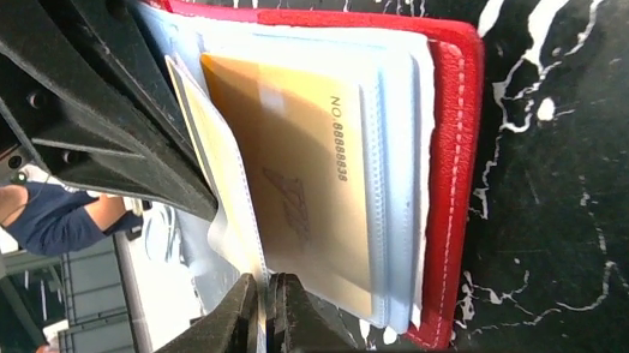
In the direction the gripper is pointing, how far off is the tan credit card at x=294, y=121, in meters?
Still 0.021 meters.

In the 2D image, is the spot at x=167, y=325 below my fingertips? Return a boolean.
True.

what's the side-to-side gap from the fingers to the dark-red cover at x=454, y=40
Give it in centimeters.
Something like 4.0 centimeters right.

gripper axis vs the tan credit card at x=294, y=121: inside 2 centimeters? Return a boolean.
false

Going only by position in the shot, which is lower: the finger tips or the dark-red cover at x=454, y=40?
In the shot, the finger tips appear lower than the dark-red cover at x=454, y=40.

